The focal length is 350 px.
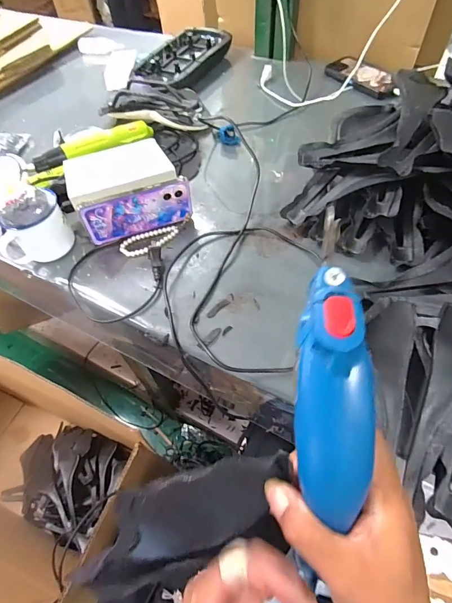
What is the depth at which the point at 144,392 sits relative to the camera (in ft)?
3.56

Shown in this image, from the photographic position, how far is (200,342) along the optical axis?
0.45 meters

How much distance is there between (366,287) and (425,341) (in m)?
0.10

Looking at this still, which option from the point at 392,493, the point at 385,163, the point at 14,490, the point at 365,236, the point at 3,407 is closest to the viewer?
the point at 392,493

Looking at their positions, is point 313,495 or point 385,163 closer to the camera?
point 313,495

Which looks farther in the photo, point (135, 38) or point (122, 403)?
point (122, 403)

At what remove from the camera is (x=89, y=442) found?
3.497 feet

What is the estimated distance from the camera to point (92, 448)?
3.479ft

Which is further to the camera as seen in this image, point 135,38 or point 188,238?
point 135,38

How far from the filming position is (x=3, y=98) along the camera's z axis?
0.86 m

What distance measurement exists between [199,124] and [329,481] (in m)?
0.69

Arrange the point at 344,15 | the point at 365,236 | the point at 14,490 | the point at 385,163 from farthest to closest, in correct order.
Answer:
the point at 14,490, the point at 344,15, the point at 365,236, the point at 385,163

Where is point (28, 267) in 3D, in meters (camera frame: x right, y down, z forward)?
(-0.313, -0.053, 0.538)

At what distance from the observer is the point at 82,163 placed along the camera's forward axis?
533 mm

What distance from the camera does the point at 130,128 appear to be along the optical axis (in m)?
0.66

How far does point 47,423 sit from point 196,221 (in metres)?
1.03

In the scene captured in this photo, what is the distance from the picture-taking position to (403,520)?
0.19 m

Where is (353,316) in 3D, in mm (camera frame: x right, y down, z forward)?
(64, 8, 178)

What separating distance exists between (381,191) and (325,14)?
1.851 feet

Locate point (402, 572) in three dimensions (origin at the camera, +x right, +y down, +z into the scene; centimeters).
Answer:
(8.9, 13.8, 18.0)

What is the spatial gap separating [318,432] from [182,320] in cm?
30.4

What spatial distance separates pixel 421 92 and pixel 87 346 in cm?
117.6

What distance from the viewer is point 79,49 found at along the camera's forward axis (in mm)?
952
